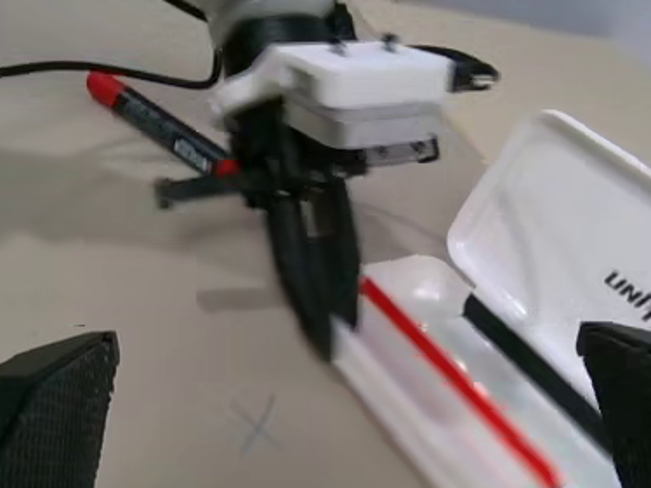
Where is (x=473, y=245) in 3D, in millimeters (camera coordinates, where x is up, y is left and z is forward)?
(-1, -80, 380)

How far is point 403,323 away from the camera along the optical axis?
320mm

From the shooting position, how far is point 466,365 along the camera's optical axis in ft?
1.06

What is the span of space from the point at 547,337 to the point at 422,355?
0.224 ft

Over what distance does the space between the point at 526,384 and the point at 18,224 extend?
256 millimetres

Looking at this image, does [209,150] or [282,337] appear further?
[209,150]

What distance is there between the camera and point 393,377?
296mm

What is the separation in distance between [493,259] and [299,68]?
0.574 ft

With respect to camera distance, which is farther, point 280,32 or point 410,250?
point 410,250

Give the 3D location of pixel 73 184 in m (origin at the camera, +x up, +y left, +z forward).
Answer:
(0.032, 0.136, 0.367)

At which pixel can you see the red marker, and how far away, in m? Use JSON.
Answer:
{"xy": [157, 120], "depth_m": 0.414}

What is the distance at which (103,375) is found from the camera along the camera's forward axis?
0.308ft

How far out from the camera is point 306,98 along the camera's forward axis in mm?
247

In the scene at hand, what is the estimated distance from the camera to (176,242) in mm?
349

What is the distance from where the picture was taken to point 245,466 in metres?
0.25

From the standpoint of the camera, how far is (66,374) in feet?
0.26

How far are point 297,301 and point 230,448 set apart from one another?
7.5 centimetres

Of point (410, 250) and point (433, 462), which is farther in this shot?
point (410, 250)
